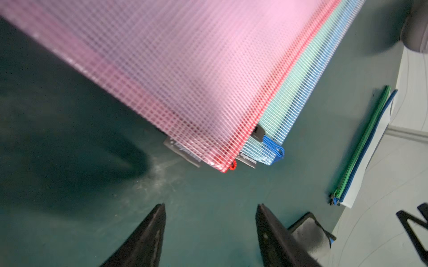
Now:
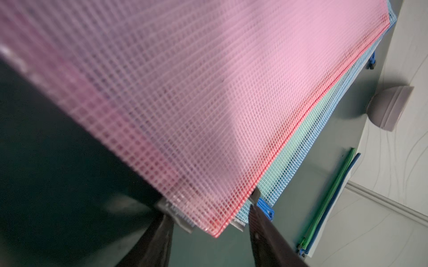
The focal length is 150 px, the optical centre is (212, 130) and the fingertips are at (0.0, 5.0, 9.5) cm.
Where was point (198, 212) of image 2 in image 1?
[201, 149]
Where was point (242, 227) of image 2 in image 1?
[253, 164]
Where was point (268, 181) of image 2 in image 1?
[272, 120]
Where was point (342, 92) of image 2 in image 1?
[348, 15]
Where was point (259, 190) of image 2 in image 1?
[263, 129]
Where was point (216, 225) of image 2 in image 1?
[221, 161]
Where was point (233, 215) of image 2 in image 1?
[235, 152]
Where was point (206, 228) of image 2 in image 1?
[212, 163]
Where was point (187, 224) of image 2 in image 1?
[194, 159]
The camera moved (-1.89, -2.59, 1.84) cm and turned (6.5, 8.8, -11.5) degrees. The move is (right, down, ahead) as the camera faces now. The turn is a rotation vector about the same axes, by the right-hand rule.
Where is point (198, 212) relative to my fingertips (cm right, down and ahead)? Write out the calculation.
Same point in image 1: (201, 149)
Lens distortion: small
Corrected for the turn = (201, 149) rotated by (-6.5, -8.8, 11.5) degrees = (172, 162)
Disparity in y = 162 - 212 = -50 px
Pixels from centre = 162 - 130 = 32 px
Depth = (focal length * move down - pixels from centre * move ahead) / disparity = (150 * (-2.59) - 32 * 1.84) / (-50) = (-388.5 - 58.88) / (-50) = -447.38 / (-50) = 8.9 cm
Right of the camera ~ -0.8 cm
Down from the camera ~ 4.6 cm
From the fingertips = (right, down, depth) - fingertips = (-0.8, 4.6, 8.9) - (0.0, 5.0, 9.5) = (-0.8, -0.4, -0.6) cm
Would the fingertips close on that exact spot? yes
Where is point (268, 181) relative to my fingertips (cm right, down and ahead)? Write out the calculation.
Same point in image 1: (272, 120)
Lens distortion: small, but non-square pixels can throw off triangulation
Estimated depth ~ 14.6 cm
Right of the camera ~ 5.4 cm
Down from the camera ~ 4.6 cm
From the fingertips = (right, down, depth) - fingertips = (5.4, 4.6, 14.6) - (0.0, 5.0, 9.5) = (5.4, -0.4, 5.1) cm
Would the fingertips close on that exact spot? no
